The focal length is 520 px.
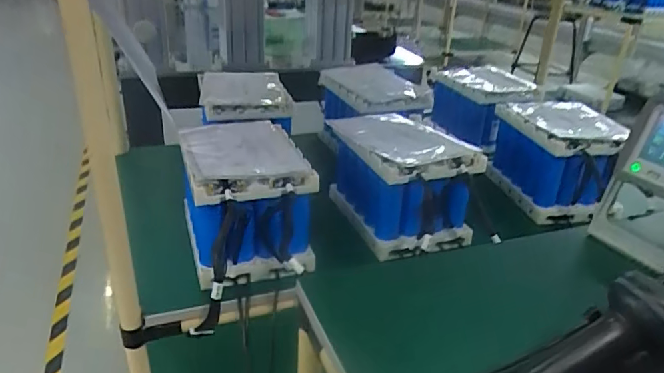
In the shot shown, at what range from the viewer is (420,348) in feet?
2.39

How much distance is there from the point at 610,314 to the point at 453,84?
901mm

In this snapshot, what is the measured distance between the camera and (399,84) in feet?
3.82

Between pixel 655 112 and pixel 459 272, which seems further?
pixel 459 272

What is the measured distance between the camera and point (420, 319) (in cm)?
70.4

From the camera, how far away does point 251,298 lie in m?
0.76

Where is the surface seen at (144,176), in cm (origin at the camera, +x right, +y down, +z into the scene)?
(-47.0, -2.4, 129.6)

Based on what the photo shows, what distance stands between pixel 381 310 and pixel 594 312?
33.3 cm

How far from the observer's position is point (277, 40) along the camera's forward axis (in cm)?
183.4

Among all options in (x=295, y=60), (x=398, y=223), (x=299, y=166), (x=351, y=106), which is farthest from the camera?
(x=295, y=60)

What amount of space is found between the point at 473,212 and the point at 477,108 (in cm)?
37.0

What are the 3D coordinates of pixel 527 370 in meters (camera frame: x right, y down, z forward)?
(0.150, 0.142, 0.398)

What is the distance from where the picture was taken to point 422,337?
71.7 centimetres

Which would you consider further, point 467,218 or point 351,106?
point 351,106

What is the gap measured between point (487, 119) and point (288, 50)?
96.3cm

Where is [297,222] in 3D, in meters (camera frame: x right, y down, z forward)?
(-0.058, 0.060, 0.858)

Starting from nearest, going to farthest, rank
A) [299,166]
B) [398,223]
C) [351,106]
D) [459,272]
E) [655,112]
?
1. [655,112]
2. [459,272]
3. [299,166]
4. [398,223]
5. [351,106]

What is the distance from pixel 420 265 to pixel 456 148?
255 millimetres

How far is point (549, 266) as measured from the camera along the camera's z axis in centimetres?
65.2

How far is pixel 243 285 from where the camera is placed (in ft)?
2.59

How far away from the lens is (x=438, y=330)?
71.0 centimetres

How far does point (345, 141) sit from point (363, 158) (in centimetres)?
6.6
